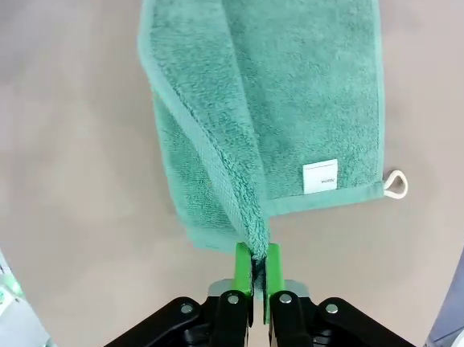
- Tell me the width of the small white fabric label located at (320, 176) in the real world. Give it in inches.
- My estimate is 1.3 inches.
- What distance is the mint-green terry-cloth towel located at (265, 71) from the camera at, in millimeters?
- I'd estimate 219 millimeters.
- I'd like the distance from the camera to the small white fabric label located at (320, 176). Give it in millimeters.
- About 259 millimeters from the camera.
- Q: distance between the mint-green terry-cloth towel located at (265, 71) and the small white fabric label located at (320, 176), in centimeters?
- I'd say 10.4 centimeters.
